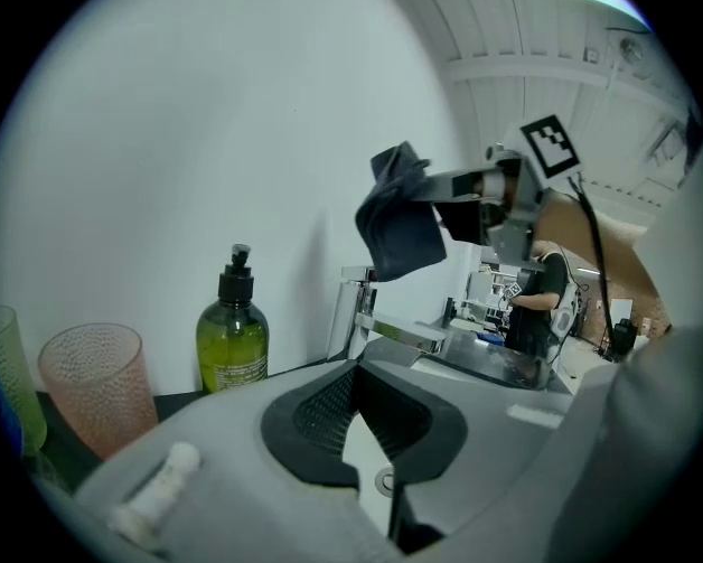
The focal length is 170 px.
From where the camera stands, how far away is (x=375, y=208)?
17.4 cm

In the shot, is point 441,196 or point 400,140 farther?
point 400,140

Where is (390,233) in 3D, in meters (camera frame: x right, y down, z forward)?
(0.045, -0.056, 0.188)

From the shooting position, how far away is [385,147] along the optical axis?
329 millimetres

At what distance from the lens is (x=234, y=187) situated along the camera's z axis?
149 mm

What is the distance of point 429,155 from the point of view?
529 mm

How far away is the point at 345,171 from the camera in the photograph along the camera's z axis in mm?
262

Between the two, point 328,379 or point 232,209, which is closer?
point 328,379

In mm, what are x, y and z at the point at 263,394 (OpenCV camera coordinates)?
(-39, 51, 63)

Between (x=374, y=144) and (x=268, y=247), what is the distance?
312mm

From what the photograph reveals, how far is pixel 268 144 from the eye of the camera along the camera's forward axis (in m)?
0.161

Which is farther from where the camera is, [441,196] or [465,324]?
[465,324]

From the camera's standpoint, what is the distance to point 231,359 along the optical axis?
95mm

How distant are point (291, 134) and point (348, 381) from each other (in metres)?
0.281

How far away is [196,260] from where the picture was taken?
0.137m

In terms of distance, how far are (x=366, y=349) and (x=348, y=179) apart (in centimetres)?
34.3

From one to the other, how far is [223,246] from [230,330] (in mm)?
107
